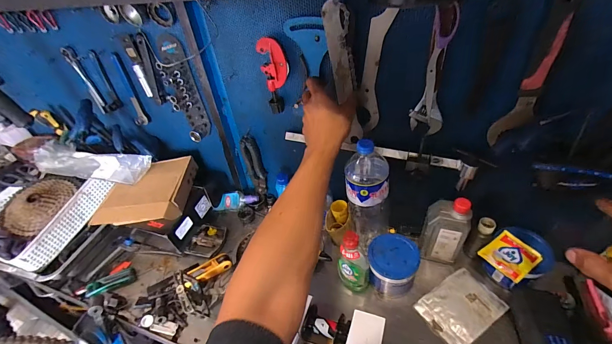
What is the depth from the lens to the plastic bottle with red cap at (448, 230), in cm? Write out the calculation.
Edge pixels: (445, 200), (445, 263)
True size across the line of sight ≈ 13.8 cm
Size in the image = 263 - 200 = 63 px
Focal length ≈ 300 px
Distance = focal length · true size / size in the image = 300 · 13.8 / 63 = 65.7 cm
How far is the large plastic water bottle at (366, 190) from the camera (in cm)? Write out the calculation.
Edge pixels: (364, 138), (364, 255)
True size across the line of sight ≈ 25.6 cm
Size in the image = 255 - 138 = 117 px
Distance = focal length · true size / size in the image = 300 · 25.6 / 117 = 65.6 cm
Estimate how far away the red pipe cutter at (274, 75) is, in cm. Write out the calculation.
Edge pixels: (264, 36), (282, 111)
True size across the line of sight ≈ 15.5 cm
Size in the image = √((282 - 264)² + (111 - 36)²) = 77 px
Distance = focal length · true size / size in the image = 300 · 15.5 / 77 = 60.4 cm
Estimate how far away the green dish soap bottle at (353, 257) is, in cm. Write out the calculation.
Edge pixels: (352, 230), (352, 291)
True size across the line of sight ≈ 13.0 cm
Size in the image = 291 - 230 = 61 px
Distance = focal length · true size / size in the image = 300 · 13.0 / 61 = 63.9 cm
